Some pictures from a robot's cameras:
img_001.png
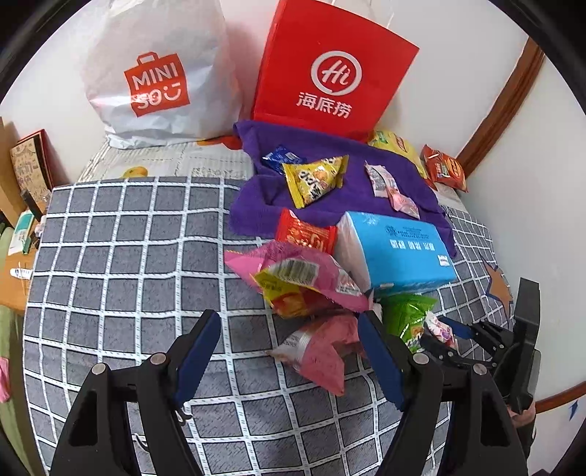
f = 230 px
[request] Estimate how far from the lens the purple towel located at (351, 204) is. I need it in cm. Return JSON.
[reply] {"answer_cm": 31.7}
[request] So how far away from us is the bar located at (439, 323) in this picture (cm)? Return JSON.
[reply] {"answer_cm": 22.1}
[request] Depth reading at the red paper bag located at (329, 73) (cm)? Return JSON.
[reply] {"answer_cm": 26.8}
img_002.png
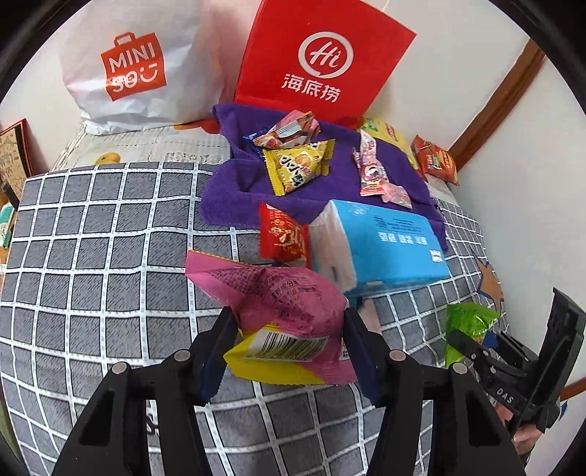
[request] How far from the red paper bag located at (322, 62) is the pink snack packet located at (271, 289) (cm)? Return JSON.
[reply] {"answer_cm": 34.2}
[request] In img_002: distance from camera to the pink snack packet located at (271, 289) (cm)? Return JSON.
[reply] {"answer_cm": 10.4}
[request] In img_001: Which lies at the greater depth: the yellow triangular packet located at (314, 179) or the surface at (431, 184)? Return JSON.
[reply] {"answer": "surface at (431, 184)"}
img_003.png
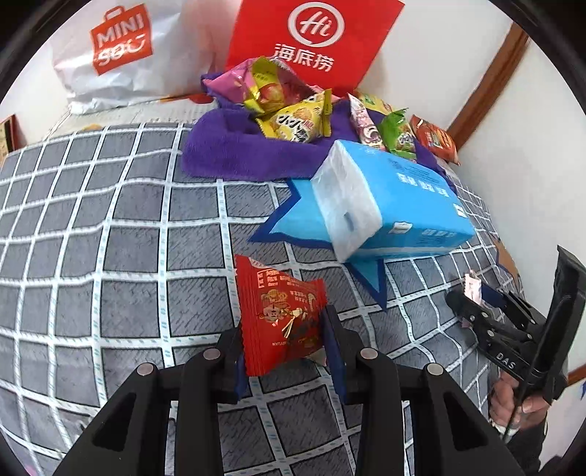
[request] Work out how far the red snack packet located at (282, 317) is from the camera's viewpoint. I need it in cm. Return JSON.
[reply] {"answer_cm": 9.4}
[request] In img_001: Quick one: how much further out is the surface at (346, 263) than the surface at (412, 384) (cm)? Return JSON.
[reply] {"answer_cm": 16.7}
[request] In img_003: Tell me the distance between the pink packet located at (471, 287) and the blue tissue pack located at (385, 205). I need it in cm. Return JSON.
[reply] {"answer_cm": 17.2}
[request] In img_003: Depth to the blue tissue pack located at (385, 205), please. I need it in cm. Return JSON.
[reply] {"answer_cm": 12.8}
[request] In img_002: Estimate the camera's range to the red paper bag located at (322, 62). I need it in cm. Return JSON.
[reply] {"answer_cm": 24.5}
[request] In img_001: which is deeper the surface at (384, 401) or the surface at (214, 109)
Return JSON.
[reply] {"answer": "surface at (214, 109)"}
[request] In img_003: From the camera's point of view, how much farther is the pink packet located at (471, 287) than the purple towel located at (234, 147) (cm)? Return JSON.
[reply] {"answer_cm": 3.6}
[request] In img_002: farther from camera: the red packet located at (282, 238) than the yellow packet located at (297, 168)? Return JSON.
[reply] {"answer": false}
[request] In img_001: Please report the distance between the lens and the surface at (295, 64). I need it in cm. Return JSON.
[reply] {"answer_cm": 25.1}
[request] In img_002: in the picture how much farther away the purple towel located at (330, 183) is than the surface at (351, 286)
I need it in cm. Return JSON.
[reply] {"answer_cm": 12.4}
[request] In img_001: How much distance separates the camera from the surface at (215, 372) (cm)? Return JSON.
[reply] {"answer_cm": 16.3}
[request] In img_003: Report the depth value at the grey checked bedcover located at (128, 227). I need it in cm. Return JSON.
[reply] {"answer_cm": 12.2}
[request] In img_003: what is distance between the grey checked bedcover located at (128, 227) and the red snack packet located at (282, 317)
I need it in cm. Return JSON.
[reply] {"answer_cm": 11.7}
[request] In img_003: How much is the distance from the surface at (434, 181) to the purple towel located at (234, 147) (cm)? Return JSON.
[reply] {"answer_cm": 18.6}
